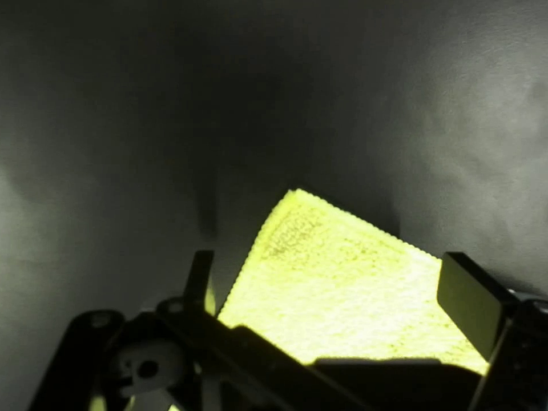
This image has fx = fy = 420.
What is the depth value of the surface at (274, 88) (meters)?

0.165m

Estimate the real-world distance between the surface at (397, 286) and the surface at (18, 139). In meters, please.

0.172m

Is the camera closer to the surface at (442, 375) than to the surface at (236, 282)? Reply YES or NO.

YES

